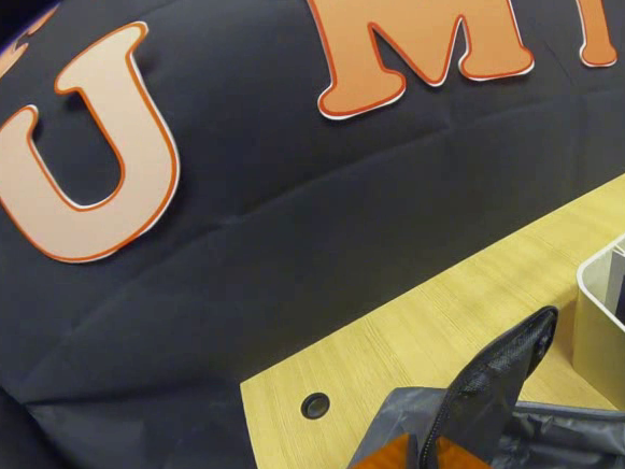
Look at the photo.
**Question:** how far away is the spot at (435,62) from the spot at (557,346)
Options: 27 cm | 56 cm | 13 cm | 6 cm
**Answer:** 56 cm

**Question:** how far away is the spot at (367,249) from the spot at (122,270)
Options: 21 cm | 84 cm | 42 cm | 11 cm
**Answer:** 42 cm

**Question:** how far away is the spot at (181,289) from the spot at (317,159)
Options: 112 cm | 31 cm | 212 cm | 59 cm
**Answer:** 31 cm

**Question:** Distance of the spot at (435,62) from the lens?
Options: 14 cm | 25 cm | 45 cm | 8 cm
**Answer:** 45 cm

